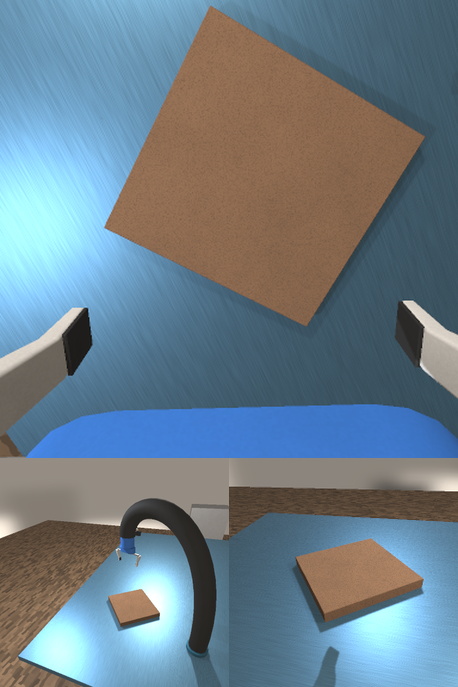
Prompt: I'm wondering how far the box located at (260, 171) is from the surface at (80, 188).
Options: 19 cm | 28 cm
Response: 19 cm

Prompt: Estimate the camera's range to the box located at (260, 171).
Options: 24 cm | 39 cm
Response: 39 cm

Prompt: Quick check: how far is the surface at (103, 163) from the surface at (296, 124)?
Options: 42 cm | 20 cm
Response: 20 cm

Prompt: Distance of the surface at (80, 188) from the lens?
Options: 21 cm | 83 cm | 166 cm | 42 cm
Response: 42 cm

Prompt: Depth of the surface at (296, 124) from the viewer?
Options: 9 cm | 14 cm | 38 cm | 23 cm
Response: 38 cm

